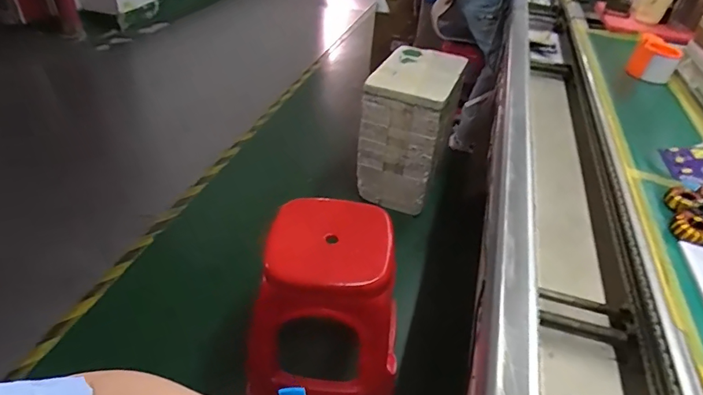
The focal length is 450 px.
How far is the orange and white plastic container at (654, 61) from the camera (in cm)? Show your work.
Opposite edges: (660, 37), (636, 79)
True size: about 11.4 cm
Size in pixels = sqrt((660 - 636)^2 + (79 - 37)^2) = 48 px
Distance = focal length * true size / size in pixels = 450 * 11.4 / 48 = 106.9 cm
